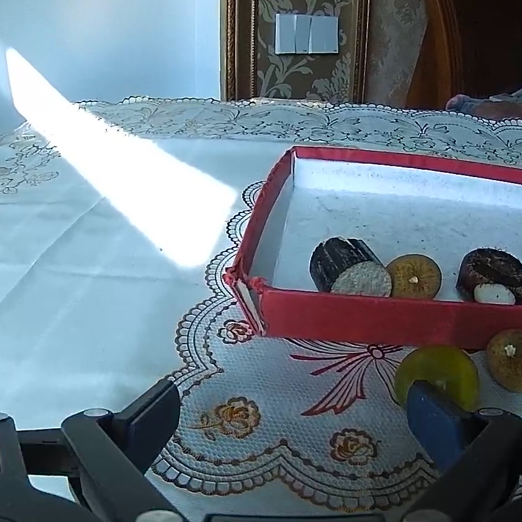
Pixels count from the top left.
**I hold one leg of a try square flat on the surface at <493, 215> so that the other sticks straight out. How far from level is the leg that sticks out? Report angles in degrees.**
around 87 degrees

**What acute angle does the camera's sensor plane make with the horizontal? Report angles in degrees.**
around 58 degrees

